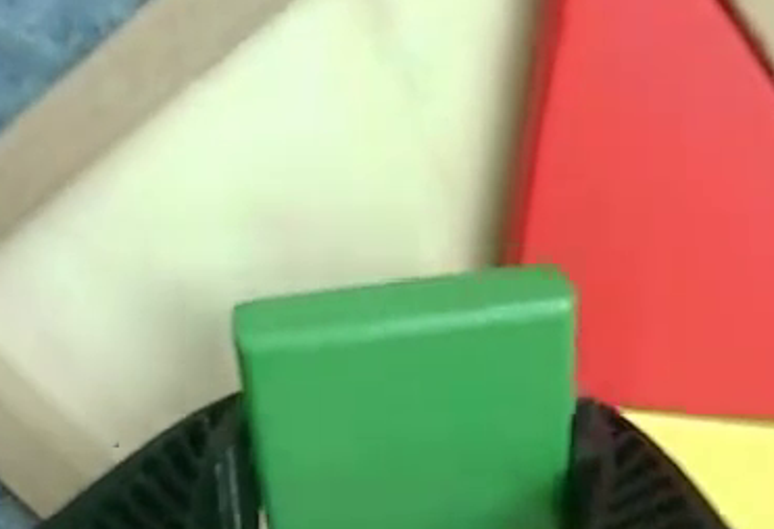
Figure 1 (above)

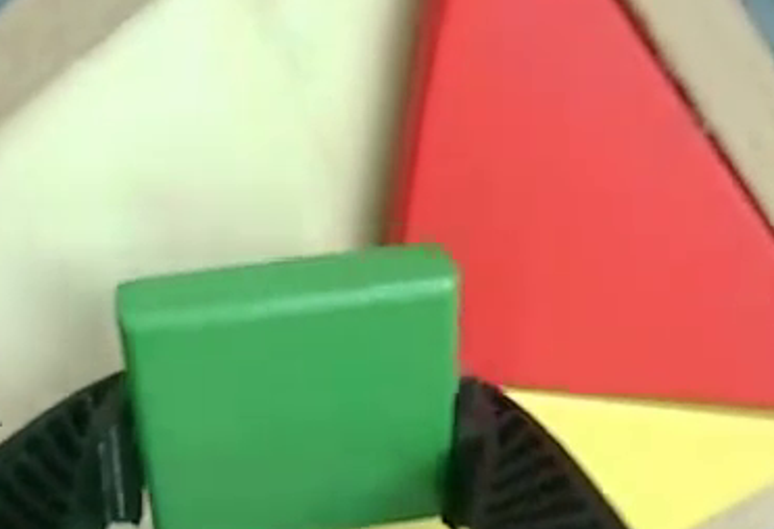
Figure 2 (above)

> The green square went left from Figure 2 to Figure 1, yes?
no
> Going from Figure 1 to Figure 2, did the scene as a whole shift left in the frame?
yes
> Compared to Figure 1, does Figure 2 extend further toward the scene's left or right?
right
